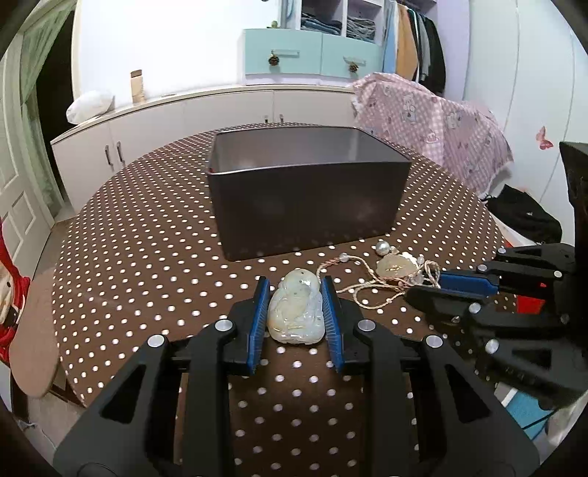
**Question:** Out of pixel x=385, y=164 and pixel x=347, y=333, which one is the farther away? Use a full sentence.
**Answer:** Measured from the camera, the farther of pixel x=385, y=164 and pixel x=347, y=333 is pixel x=385, y=164.

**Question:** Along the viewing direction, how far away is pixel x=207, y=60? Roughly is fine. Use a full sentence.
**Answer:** From the viewpoint of this photo, pixel x=207, y=60 is 967 mm away.

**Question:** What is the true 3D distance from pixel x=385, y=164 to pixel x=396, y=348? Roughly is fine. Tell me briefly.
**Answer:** The Euclidean distance from pixel x=385, y=164 to pixel x=396, y=348 measures 113 mm.

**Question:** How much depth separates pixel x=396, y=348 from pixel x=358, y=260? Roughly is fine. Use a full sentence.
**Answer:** Taking pixel x=396, y=348 as the reference, pixel x=358, y=260 is farther away by 99 mm.

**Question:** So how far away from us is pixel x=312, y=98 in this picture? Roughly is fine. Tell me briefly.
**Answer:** The scene depth at pixel x=312, y=98 is 907 mm.

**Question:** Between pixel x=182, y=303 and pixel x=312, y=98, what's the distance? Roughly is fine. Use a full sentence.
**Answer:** Measured point to point, pixel x=182, y=303 and pixel x=312, y=98 are 1012 mm apart.

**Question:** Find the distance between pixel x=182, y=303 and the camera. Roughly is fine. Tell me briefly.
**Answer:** Pixel x=182, y=303 has a depth from the camera of 123 mm.

